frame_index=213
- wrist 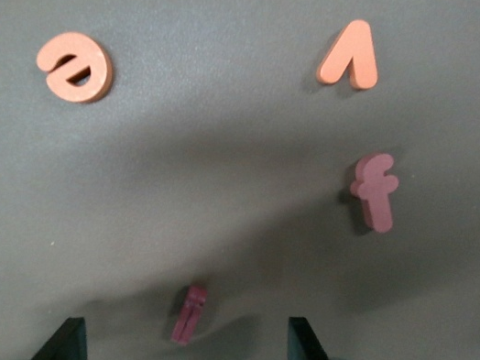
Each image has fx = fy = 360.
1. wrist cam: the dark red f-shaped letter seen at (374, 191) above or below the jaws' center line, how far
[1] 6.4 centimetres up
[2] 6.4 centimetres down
[1]
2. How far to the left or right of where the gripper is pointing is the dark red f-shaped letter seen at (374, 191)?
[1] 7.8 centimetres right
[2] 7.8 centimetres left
[1]
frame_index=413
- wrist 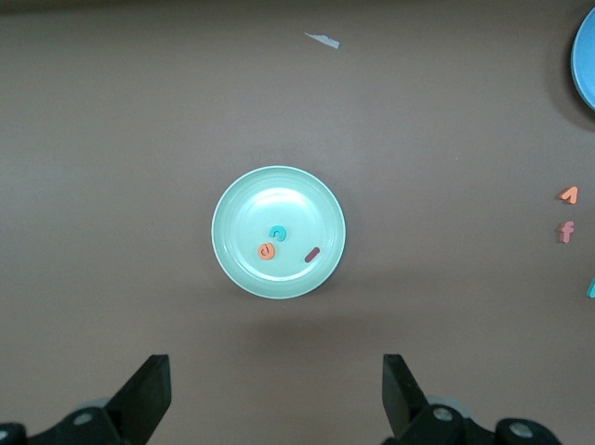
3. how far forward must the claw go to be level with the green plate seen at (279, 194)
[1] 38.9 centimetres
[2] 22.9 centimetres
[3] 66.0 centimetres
[1]
